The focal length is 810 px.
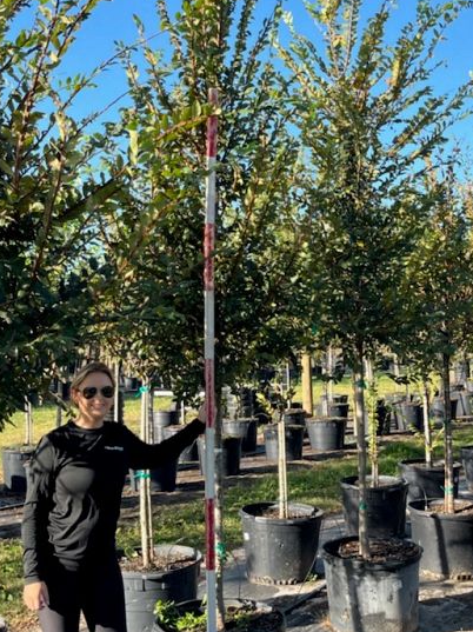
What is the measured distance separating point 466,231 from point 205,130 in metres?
4.14

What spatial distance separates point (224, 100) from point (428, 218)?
3318 millimetres

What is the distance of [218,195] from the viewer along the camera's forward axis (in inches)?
214

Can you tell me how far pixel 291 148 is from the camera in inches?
215

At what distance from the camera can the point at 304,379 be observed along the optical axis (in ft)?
71.2

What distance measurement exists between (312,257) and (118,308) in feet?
8.57

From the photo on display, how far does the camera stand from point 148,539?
6.69 meters

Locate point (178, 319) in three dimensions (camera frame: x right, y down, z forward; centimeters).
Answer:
(-37, 2, 508)

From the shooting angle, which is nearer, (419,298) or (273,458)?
(419,298)

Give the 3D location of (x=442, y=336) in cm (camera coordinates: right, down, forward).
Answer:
(213, 19, 839)

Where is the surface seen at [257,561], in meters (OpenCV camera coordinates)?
(0.20, 2.42, 8.30)

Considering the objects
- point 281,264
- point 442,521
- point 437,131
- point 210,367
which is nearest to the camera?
point 210,367

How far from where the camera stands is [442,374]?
8760mm

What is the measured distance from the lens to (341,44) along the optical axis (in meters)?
6.79

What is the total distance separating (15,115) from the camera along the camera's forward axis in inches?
128

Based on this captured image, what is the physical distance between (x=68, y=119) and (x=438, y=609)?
572 centimetres

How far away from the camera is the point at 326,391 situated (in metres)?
23.8

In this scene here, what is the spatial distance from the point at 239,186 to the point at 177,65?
36.1 inches

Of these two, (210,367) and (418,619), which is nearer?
(210,367)

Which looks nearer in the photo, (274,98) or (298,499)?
(274,98)

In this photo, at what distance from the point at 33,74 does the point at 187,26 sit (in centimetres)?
182

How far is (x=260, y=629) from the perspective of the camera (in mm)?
5099

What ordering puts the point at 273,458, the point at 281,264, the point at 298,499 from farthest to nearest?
the point at 273,458 > the point at 298,499 > the point at 281,264
